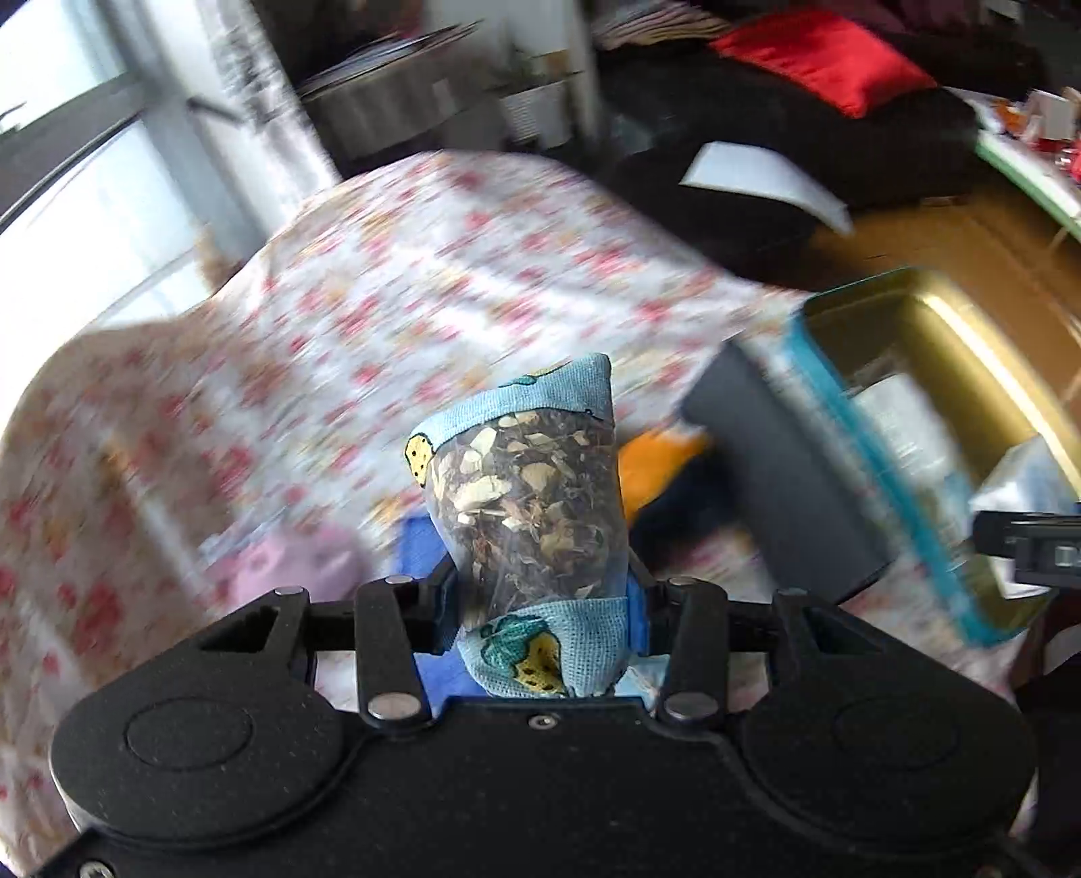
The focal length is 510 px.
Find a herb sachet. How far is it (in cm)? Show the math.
Position in the image: (532, 514)
Endpoints: (442, 540), (625, 522)
Apparent size = √((625 - 442)² + (540 - 522)²) = 184 px
Real size ≈ 4.8 cm
Depth = focal length × real size / apparent size = 510 × 4.8 / 184 = 13.3 cm
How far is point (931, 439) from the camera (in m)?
0.261
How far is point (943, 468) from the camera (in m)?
0.252
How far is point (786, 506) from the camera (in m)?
0.237
